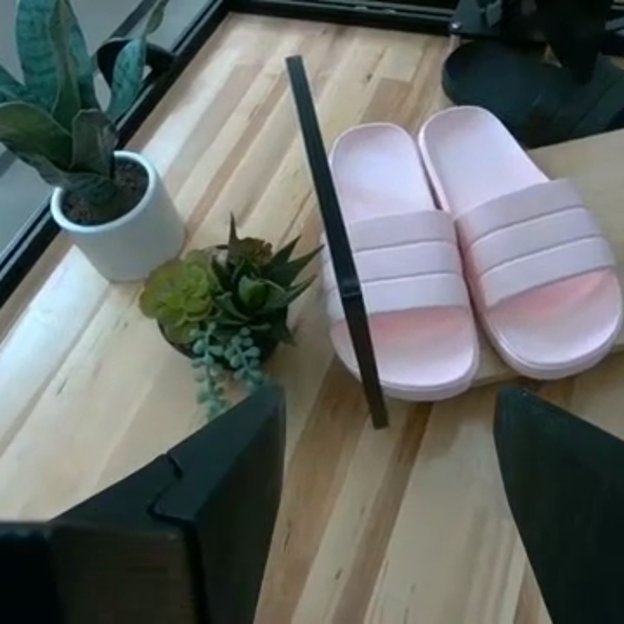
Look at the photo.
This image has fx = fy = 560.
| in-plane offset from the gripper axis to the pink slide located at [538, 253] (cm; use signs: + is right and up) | (11, -3) |
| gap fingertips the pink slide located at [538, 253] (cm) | 29 |
